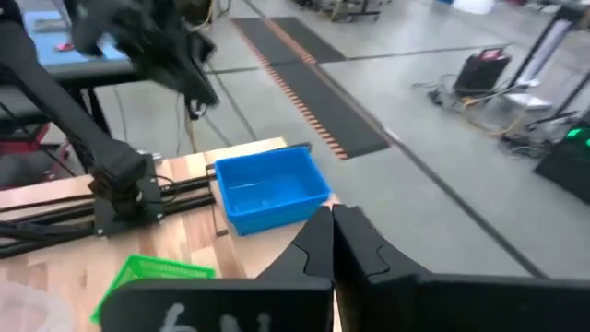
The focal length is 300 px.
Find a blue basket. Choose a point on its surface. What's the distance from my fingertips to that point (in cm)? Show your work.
Where the fingertips would meet: at (327, 218), depth ≈ 10.9 cm
Blue basket: at (273, 185), depth ≈ 52.9 cm
Ahead = object depth - fingertip depth = 52.9 - 10.9 = 42.0 cm
Right of the fingertips ≈ -5.4 cm
Down from the fingertips ≈ 1.5 cm
Distance = √(ahead² + right² + down²) = √(42.0² + (-5.4)² + 1.5²) = 42.4 cm
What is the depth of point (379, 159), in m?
2.23
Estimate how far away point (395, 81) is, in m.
3.19
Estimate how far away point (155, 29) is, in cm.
26.4
